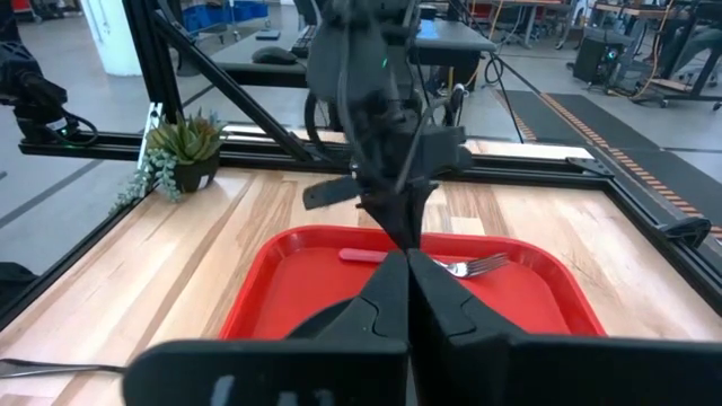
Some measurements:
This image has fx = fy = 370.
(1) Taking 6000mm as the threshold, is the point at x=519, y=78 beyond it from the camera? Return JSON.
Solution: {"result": false}
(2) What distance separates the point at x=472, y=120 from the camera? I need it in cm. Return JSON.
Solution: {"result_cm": 317.9}
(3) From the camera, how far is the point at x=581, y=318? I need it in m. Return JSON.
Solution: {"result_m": 0.358}
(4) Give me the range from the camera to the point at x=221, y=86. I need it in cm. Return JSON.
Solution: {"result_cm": 54.7}
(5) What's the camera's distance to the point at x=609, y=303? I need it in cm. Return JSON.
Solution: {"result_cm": 39.9}
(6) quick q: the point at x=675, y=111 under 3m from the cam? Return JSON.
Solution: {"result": false}
